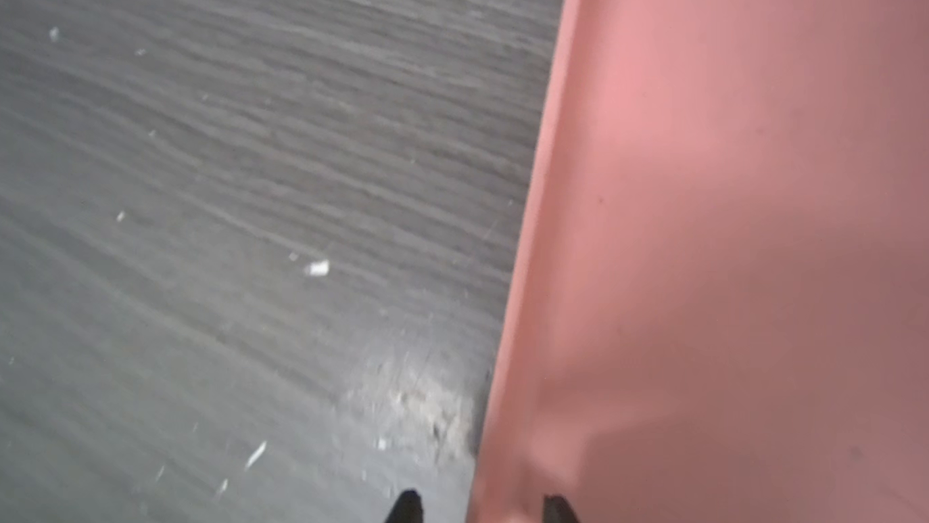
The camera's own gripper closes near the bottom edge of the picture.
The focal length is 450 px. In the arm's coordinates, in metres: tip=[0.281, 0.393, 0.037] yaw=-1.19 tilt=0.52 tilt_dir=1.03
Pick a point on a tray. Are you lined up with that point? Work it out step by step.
Tray: at (848, 269)
Spot straight below the gripper: (490, 498)
Offset right in the picture ~ 0.068 m
Offset up in the picture ~ 0.049 m
Picture right, in the arm's axes = (cos(yaw), sin(yaw)) = (cos(-1.19), sin(-1.19)) = (0.372, -0.928)
Picture up, in the arm's axes = (-sin(yaw), cos(yaw)) = (0.928, 0.372)
Move = offset right * picture right + offset up * picture up = 0.068 * (0.372, -0.928) + 0.049 * (0.928, 0.372) = (0.071, -0.045) m
Goal = tip + move = (0.281, 0.393) + (0.071, -0.045) = (0.352, 0.348) m
Distance to move = sqrt(0.071**2 + (-0.045)**2) = 0.084 m
Lined up (within 0.02 m)? 0.084 >= 0.02, so no
